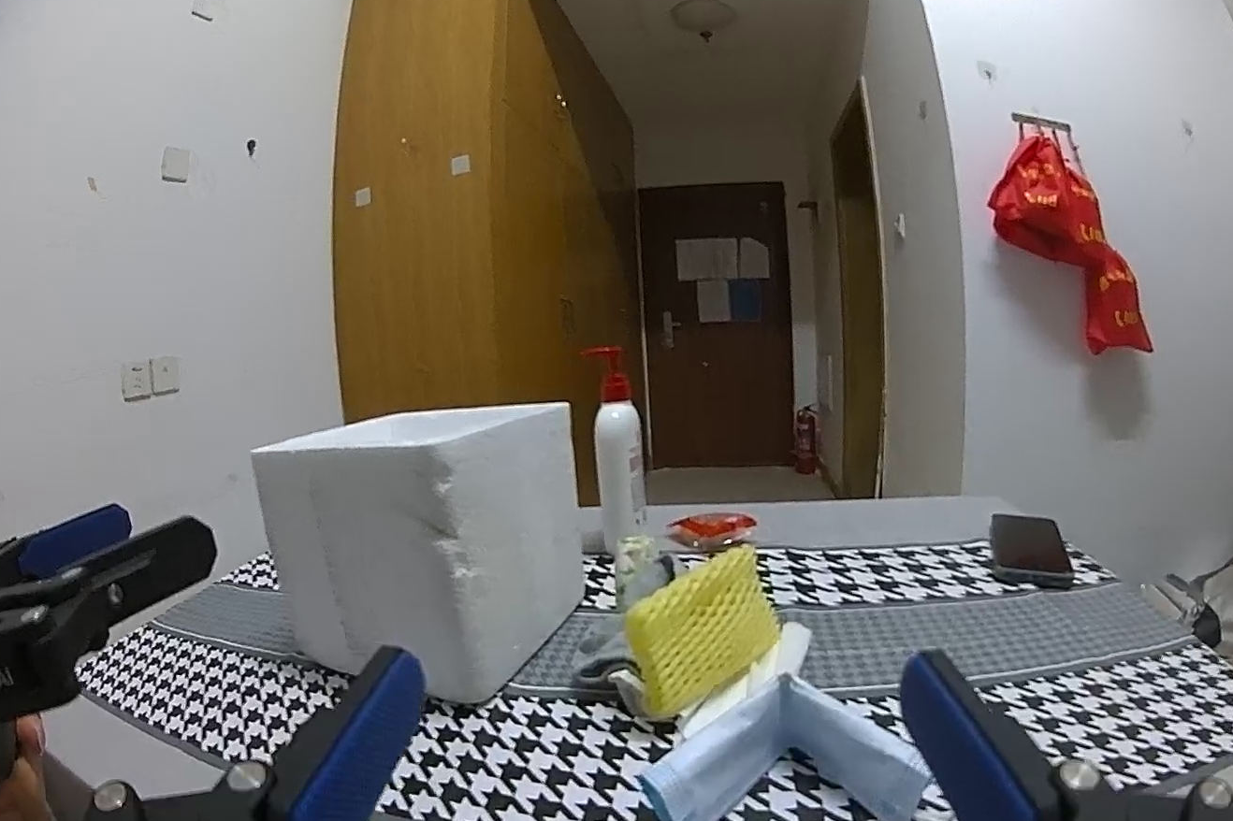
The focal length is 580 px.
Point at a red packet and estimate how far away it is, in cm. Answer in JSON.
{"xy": [715, 528], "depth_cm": 55.7}
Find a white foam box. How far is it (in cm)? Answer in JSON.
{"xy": [421, 547], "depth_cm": 29.5}
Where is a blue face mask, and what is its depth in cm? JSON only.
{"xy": [743, 744], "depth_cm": 23.9}
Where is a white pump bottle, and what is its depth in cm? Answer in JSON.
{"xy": [617, 468], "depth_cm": 53.8}
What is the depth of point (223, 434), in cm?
114.9
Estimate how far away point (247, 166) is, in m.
1.086
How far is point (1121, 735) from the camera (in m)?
0.222
